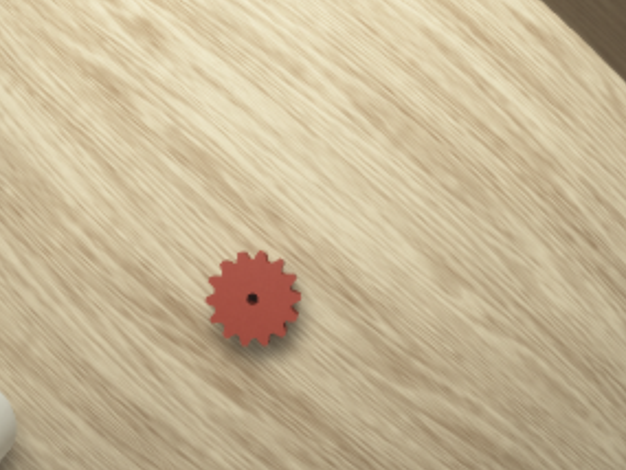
the gear at pixel <238, 297> range from camera: 29 cm
the spot at pixel <383, 468> range from camera: 31 cm
the spot at pixel <508, 58> range from camera: 31 cm
the spot at pixel <508, 104> range from camera: 31 cm
